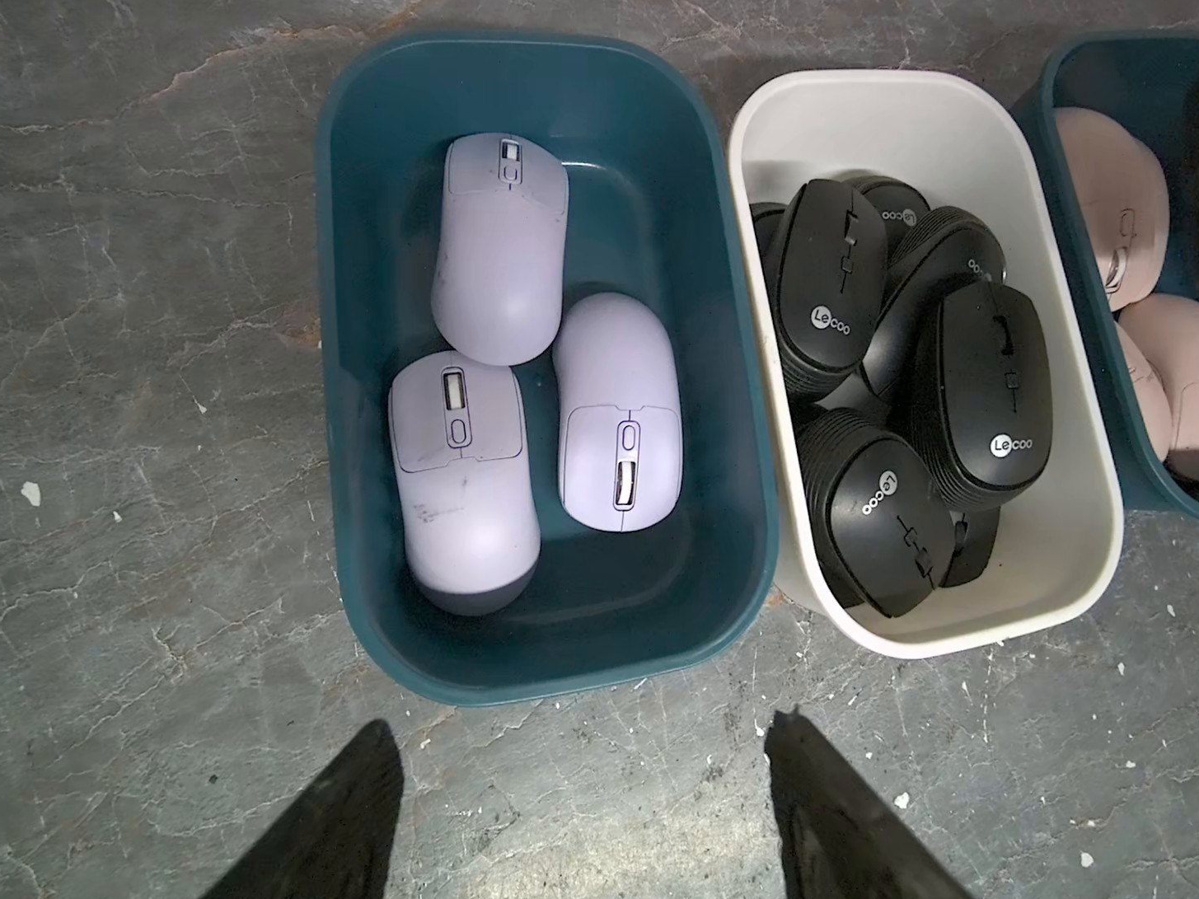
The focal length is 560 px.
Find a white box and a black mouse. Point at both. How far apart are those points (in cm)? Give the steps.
White box: at (920, 128), depth ≈ 28.9 cm
Black mouse: at (821, 259), depth ≈ 24.9 cm
Gap across the image ≈ 10.3 cm
Depth gap = 28.9 − 24.9 = 4.0 cm
Distance = √(gap across the image² + depth gap²) = √(10.3² + 4.0²) = 11.0 cm
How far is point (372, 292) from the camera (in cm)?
25.0
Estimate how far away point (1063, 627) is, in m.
0.310
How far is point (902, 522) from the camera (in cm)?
23.8
